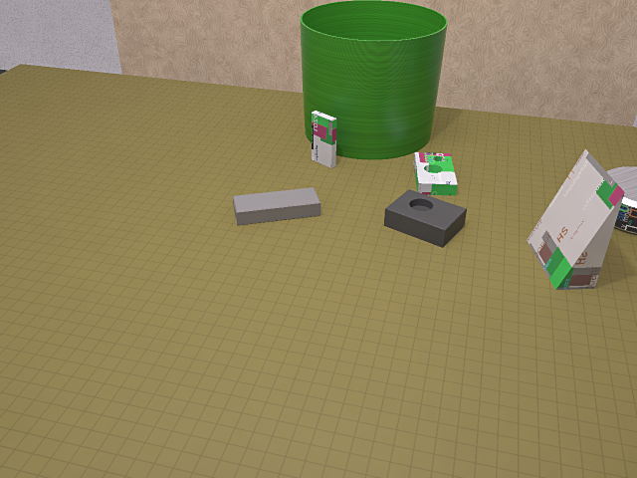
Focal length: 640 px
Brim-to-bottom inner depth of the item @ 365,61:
13 centimeters
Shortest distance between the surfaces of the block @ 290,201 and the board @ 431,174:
11 centimeters
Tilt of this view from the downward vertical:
56°
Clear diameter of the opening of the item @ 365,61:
16 centimeters
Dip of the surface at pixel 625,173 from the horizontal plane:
0°
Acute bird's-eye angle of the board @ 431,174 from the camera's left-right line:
86°
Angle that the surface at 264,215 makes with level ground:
90°
